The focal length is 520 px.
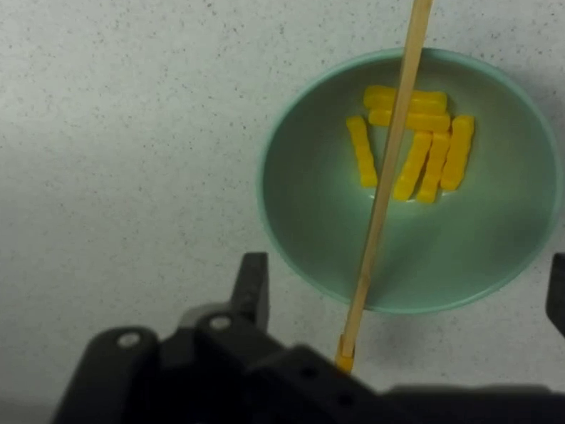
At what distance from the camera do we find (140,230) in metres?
0.443

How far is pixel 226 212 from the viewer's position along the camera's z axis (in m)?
0.417

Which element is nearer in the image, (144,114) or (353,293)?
(353,293)

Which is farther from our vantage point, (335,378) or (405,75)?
(405,75)

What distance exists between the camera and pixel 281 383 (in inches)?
3.53

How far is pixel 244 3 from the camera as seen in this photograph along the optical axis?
0.330 metres

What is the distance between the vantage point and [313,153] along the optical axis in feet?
1.087

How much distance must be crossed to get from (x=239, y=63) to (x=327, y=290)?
162 mm

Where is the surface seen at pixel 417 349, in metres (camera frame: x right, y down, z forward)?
(0.114, 0.116, 0.437)

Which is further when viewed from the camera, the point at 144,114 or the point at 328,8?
the point at 144,114

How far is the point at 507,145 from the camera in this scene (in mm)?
298

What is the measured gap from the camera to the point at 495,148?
312 mm

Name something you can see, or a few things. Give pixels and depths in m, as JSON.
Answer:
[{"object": "spoon", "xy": [395, 152], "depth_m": 0.253}]

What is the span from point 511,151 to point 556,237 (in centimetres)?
11.1

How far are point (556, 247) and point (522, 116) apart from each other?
154 millimetres

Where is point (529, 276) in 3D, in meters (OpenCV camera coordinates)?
(0.185, 0.048, 0.385)

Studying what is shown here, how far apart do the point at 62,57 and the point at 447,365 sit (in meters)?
0.386

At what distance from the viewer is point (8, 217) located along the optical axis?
46.0 cm
